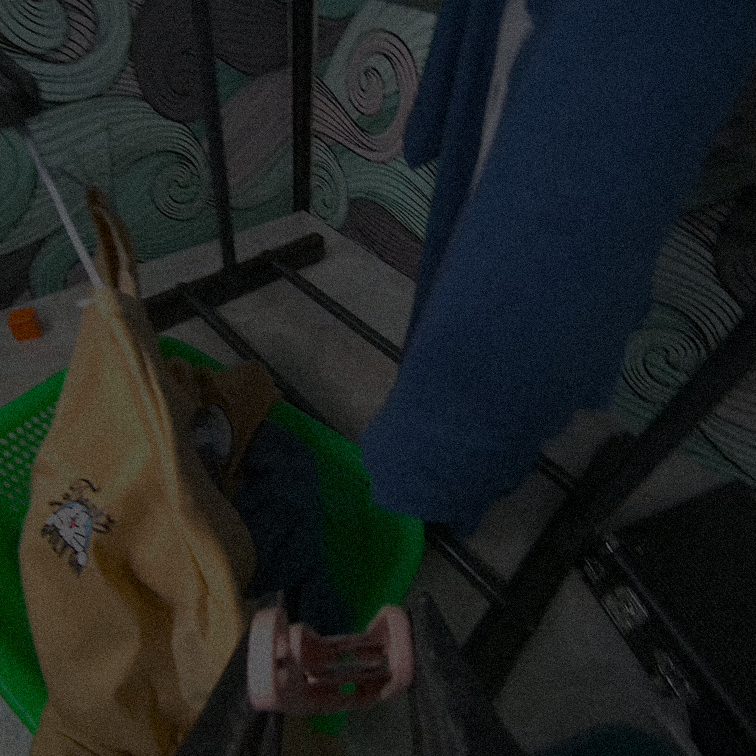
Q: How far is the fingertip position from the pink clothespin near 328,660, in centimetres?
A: about 1.5 cm
